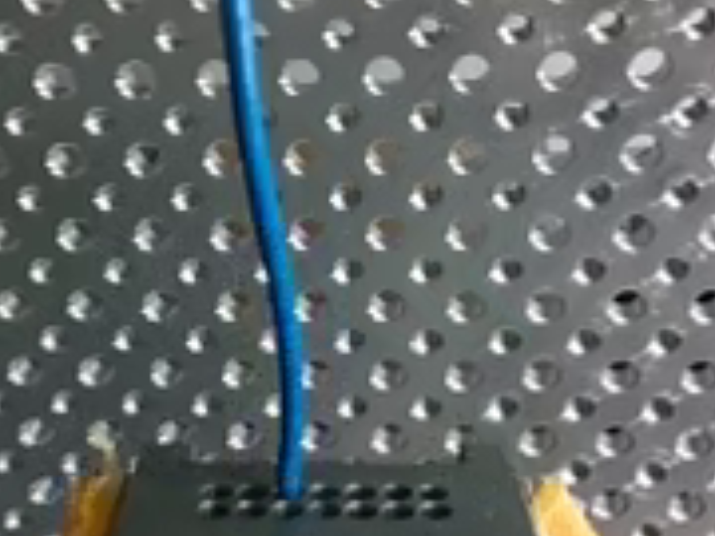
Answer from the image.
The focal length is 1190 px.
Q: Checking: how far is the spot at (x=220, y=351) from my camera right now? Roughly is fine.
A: Maybe 317 mm.
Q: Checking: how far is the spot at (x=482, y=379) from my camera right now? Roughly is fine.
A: Maybe 316 mm.
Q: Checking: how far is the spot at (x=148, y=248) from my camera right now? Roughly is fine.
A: Maybe 307 mm.
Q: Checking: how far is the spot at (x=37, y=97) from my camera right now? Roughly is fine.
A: Maybe 292 mm.
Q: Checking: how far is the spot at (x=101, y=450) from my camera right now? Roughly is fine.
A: Maybe 331 mm.
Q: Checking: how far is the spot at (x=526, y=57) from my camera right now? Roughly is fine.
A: Maybe 281 mm.
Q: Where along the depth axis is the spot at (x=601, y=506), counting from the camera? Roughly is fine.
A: It's 333 mm away.
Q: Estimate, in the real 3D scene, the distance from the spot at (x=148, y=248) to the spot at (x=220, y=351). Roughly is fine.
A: Looks like 34 mm.
